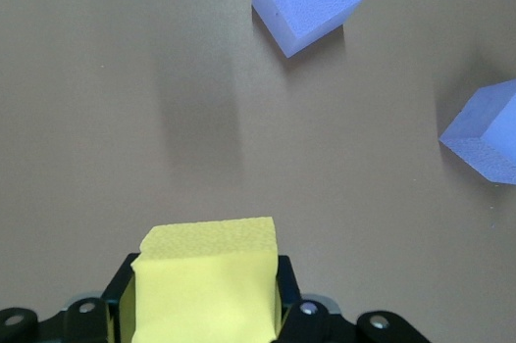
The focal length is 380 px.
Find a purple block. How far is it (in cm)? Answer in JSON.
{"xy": [495, 134], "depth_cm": 28.0}
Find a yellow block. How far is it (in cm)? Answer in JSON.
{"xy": [205, 274], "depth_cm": 13.9}
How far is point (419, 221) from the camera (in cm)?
34.1
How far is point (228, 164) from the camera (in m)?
0.343
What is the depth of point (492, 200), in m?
0.340
